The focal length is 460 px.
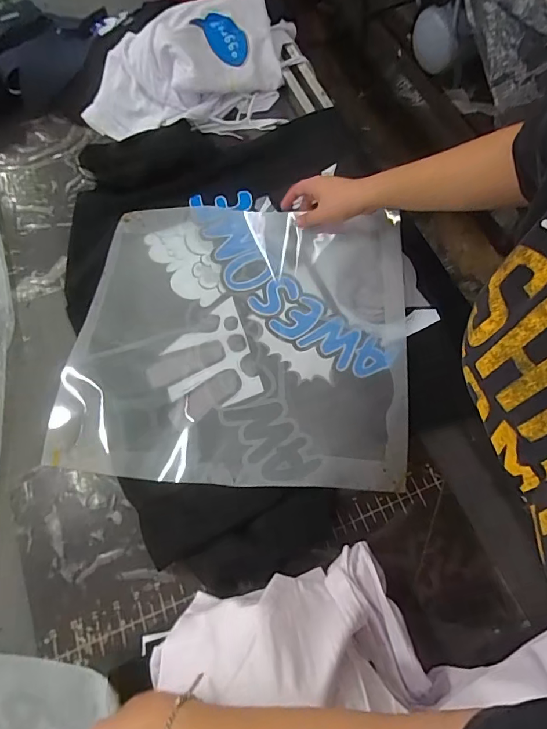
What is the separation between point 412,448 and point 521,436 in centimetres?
25.2

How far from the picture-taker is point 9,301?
0.729 m

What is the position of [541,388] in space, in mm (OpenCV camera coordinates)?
(177, 15, 289)

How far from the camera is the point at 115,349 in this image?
66.2 centimetres

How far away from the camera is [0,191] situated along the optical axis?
0.845 m

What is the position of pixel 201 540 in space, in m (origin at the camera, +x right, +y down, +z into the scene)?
(-0.080, 0.201, 0.542)

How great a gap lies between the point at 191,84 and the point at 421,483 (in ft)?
2.397

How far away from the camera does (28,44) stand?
87.0cm

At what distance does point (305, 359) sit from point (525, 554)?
0.354 meters

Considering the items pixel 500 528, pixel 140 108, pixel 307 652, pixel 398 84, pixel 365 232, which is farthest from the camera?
pixel 398 84

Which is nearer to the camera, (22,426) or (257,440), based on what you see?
(257,440)

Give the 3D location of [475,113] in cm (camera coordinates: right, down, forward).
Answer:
(92.0, -114.0, 196.3)

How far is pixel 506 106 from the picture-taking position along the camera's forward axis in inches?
43.56

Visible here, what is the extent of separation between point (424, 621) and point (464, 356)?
32.3 cm

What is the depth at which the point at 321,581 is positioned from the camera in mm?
516

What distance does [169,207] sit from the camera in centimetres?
74.5

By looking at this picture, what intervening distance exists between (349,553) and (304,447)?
13.1cm

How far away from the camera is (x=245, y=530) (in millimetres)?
547

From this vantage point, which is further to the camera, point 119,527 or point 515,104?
point 515,104

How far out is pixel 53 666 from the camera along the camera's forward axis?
0.546m

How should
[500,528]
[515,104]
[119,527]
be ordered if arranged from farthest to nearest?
1. [515,104]
2. [119,527]
3. [500,528]

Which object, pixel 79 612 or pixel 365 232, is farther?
pixel 365 232

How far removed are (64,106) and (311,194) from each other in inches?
22.04
